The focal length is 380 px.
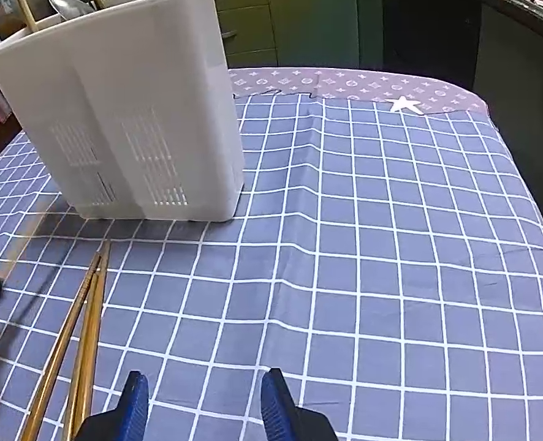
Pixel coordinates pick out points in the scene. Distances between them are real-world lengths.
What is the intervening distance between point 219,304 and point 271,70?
13.35 inches

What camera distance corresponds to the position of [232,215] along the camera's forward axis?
0.261m

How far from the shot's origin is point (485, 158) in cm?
30.5

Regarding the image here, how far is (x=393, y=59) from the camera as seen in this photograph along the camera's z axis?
1.347 m

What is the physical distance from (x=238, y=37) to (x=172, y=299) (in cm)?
162.1

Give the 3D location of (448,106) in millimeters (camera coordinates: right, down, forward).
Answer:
(198, -132, 373)

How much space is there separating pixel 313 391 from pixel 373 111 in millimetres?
282

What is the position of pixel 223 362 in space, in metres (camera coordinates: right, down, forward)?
(-0.024, 0.075, 0.188)

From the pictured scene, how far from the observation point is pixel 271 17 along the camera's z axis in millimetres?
1527

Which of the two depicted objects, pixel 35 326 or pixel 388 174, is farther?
pixel 388 174

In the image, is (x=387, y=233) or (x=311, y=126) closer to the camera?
(x=387, y=233)

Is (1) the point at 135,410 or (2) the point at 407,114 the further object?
(2) the point at 407,114

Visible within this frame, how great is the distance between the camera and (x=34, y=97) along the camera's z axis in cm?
19.2

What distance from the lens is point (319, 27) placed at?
158.1 cm

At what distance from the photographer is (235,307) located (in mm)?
213

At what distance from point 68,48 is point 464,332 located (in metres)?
0.266

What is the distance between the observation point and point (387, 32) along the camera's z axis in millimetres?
1319

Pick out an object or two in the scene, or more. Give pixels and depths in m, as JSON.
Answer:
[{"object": "metal spoon", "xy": [72, 5], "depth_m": 0.179}, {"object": "blue-and-white checked tablecloth", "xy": [386, 266], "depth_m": 0.227}]
